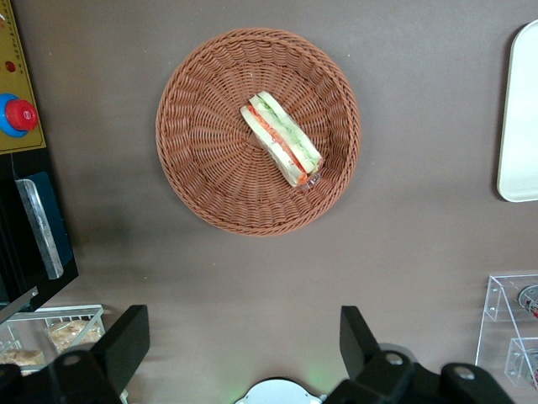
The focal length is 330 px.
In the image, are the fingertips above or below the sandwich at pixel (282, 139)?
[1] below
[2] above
[1] below

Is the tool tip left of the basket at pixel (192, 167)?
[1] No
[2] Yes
[1] No

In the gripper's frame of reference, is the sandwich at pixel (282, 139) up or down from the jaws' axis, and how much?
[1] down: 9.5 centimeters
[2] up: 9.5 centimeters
[2] up: 9.5 centimeters

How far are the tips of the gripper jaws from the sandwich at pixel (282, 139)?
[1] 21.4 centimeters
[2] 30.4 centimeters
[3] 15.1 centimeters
[2] 30.4 centimeters

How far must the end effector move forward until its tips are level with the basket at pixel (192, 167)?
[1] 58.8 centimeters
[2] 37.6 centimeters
[2] 37.6 centimeters

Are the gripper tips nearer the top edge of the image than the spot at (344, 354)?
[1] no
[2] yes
[2] yes

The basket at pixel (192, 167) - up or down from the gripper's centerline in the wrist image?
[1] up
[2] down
[1] up

